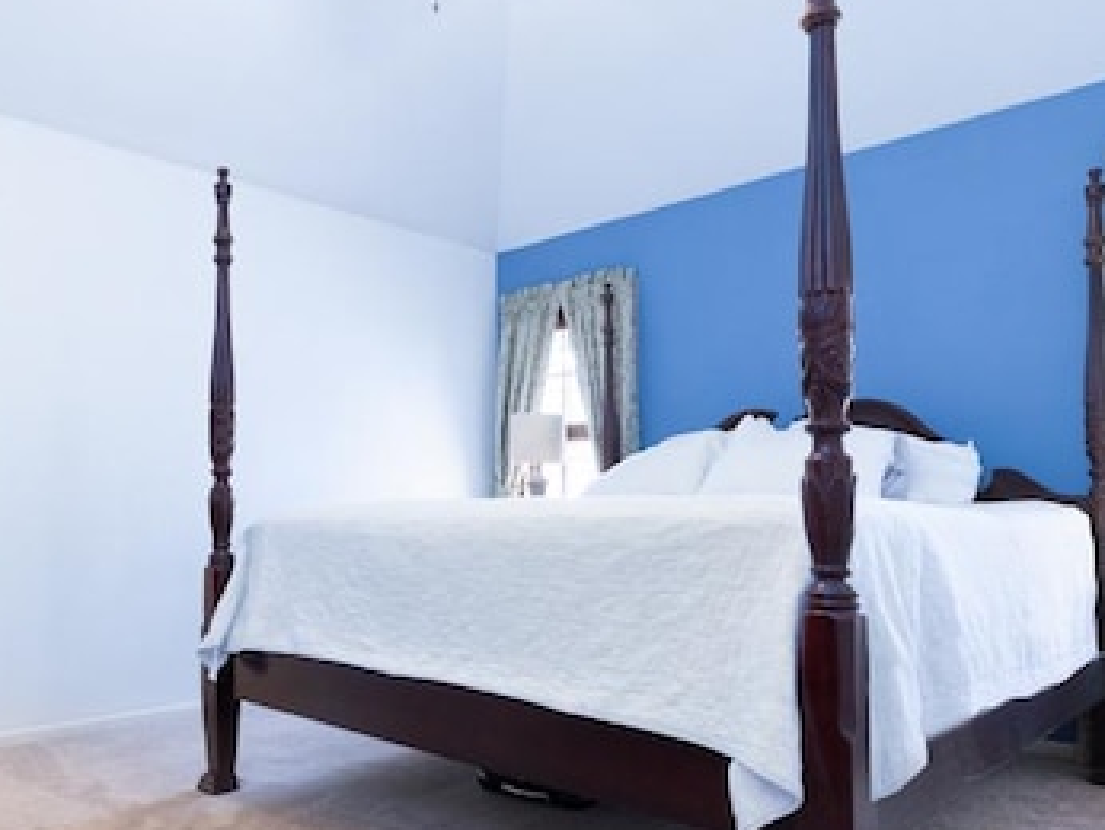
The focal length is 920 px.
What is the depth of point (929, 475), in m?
3.250
